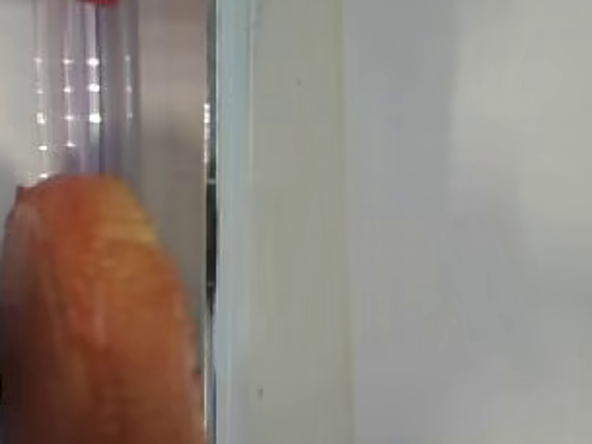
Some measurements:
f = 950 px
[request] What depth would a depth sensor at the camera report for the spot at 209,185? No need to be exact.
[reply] 0.21 metres
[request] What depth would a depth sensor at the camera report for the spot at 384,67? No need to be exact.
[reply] 0.21 metres
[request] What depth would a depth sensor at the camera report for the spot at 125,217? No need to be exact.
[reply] 0.14 metres
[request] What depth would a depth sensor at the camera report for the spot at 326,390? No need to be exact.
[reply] 0.22 metres
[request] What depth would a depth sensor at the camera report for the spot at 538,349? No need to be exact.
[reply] 0.23 metres
